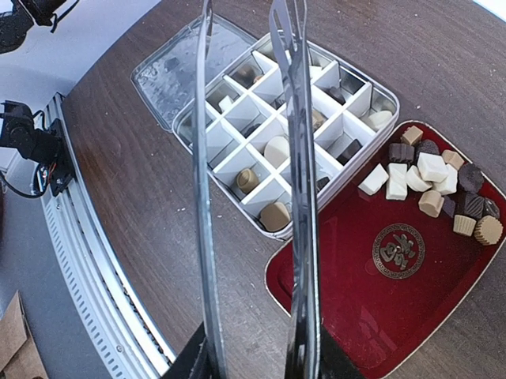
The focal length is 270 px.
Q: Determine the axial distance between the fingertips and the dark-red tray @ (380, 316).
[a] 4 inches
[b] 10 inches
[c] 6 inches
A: a
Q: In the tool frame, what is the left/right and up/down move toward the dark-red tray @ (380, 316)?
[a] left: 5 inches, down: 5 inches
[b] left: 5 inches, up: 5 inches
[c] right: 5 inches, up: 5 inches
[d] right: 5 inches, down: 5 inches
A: d
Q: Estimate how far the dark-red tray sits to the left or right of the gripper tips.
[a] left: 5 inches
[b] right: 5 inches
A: b
